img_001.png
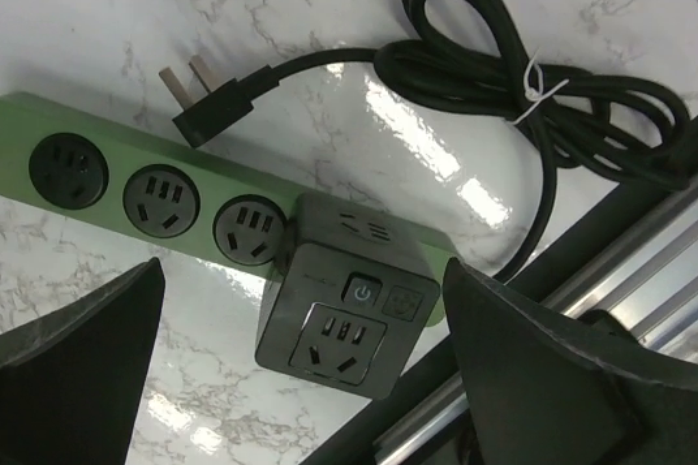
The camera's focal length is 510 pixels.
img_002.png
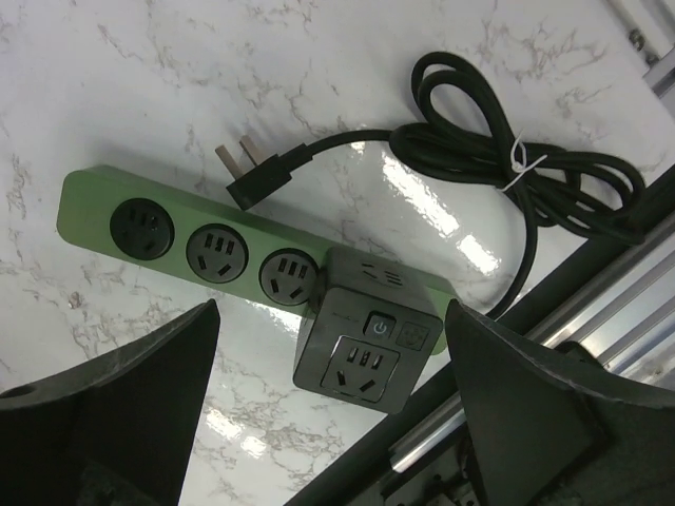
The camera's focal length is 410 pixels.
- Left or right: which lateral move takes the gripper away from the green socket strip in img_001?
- Right.
